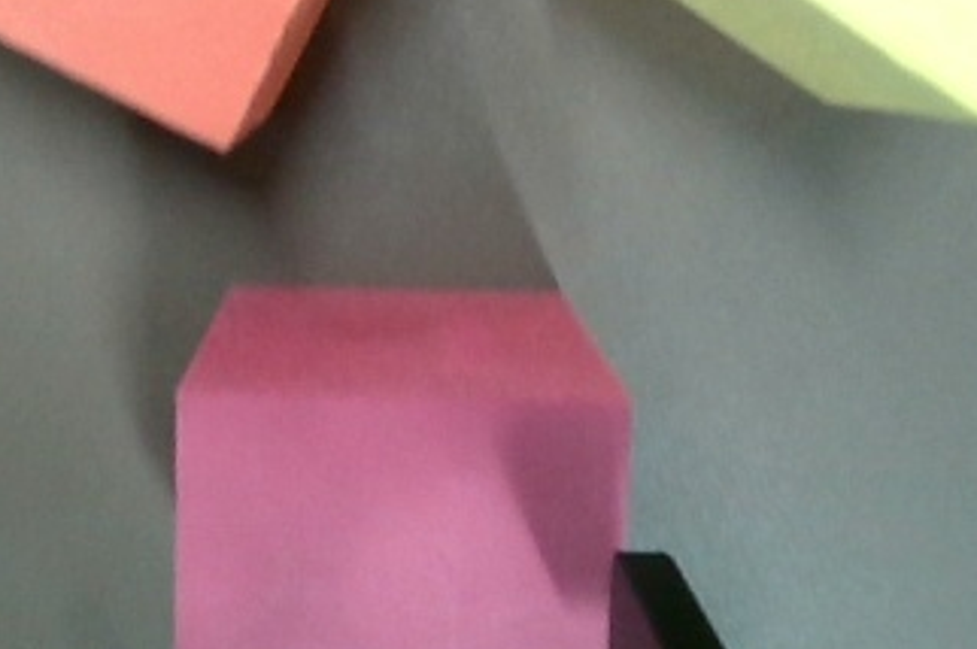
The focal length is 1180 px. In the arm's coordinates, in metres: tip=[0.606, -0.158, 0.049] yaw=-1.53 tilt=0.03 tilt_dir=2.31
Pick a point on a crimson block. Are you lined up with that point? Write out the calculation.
Crimson block: pixel (398, 538)
Where the gripper would land: (266, 612)
Error right in the picture ≈ 0.019 m
Error up in the picture ≈ 0.013 m
Picture right, in the arm's axes = (cos(yaw), sin(yaw)) = (cos(-1.53), sin(-1.53)) = (0.041, -0.999)
Picture up, in the arm's axes = (-sin(yaw), cos(yaw)) = (0.999, 0.041)
Move = error right · picture right + error up · picture up = 0.019 · (0.041, -0.999) + 0.013 · (0.999, 0.041) = (0.014, -0.018) m
Target = tip + move = (0.606, -0.158) + (0.014, -0.018) = (0.620, -0.176) m
Length of the move = √(0.014² + (-0.018)²) = 0.023 m
Lined up (within 0.02 m)? 0.023 ≥ 0.02, so no
